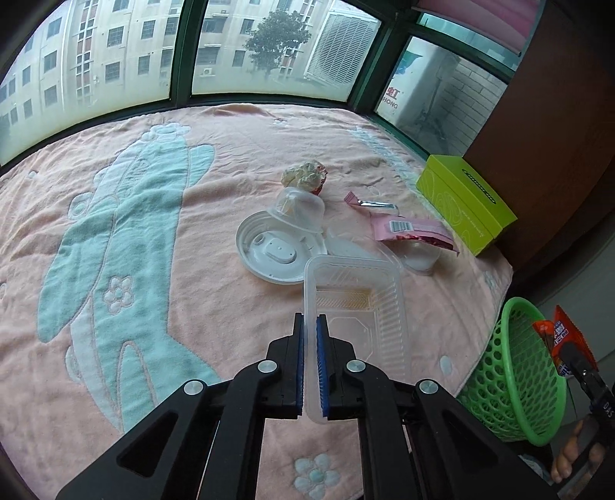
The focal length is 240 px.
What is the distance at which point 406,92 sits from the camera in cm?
78.0

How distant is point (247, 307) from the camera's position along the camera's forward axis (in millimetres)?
206

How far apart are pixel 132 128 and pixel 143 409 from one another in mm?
500

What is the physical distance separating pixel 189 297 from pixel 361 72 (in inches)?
34.61

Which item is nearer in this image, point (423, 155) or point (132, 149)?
point (132, 149)

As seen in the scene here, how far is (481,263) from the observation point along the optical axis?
373 mm

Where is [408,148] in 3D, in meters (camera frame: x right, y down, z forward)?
(0.327, -0.362, 0.647)

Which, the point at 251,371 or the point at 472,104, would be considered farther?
the point at 472,104

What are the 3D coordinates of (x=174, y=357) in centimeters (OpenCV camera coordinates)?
(-10.8, 7.8, 15.9)

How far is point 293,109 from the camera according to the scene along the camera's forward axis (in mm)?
561

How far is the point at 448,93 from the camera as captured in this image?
83.3 cm

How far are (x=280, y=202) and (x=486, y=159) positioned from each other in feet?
1.673

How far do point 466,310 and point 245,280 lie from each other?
0.299 meters

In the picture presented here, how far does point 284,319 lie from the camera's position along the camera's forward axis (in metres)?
0.209

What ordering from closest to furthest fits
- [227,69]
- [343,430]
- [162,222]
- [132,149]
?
[343,430], [162,222], [132,149], [227,69]

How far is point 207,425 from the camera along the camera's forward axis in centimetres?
5.6

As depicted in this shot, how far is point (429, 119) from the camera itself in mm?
919

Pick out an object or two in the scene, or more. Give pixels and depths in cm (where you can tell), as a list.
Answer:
- clear tray (354, 303)
- blanket (191, 250): 22.4 cm
